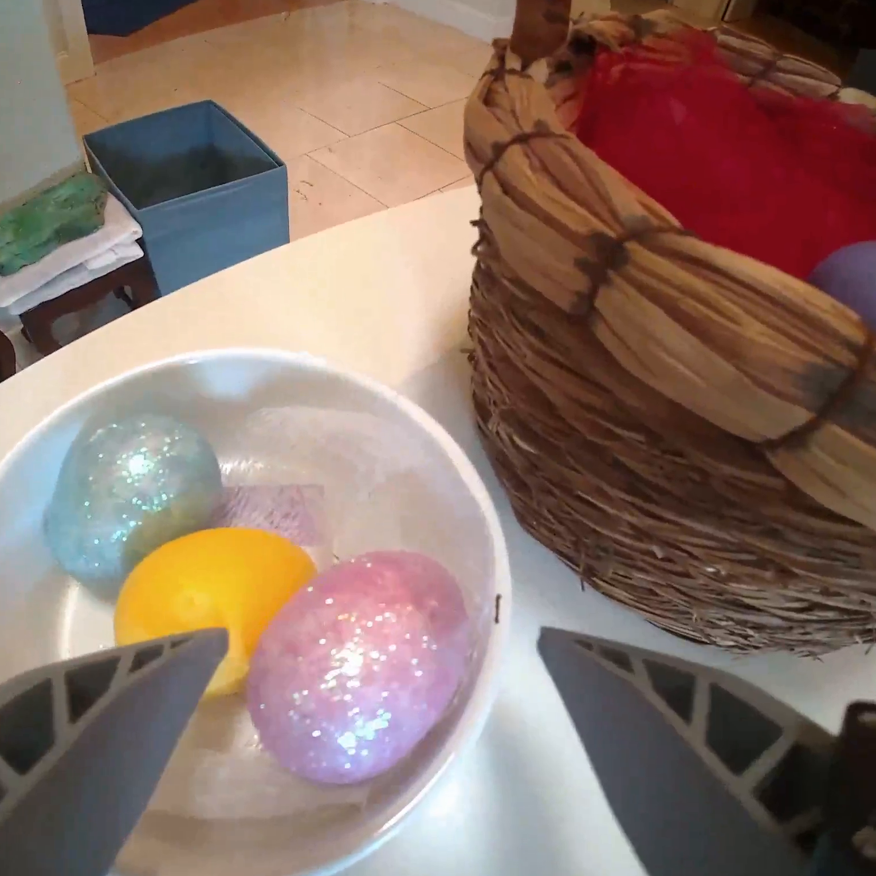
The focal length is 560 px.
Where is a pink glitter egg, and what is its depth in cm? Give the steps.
Position in the image: (358, 666)
Edges: (276, 758), (444, 568)
Apparent size = √((444 − 276)² + (758 − 568)²) = 254 px
Physical size ≈ 5.5 cm
Distance = focal length × physical size ÷ apparent size = 560 × 5.5 ÷ 254 = 12.1 cm
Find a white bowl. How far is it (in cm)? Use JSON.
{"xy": [231, 828], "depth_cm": 11.5}
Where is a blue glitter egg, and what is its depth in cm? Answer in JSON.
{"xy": [139, 484], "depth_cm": 14.0}
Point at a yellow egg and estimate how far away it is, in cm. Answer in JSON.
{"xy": [231, 575], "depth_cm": 12.6}
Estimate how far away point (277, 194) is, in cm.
112.2
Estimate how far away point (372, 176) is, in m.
1.672
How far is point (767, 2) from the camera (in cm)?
340.0
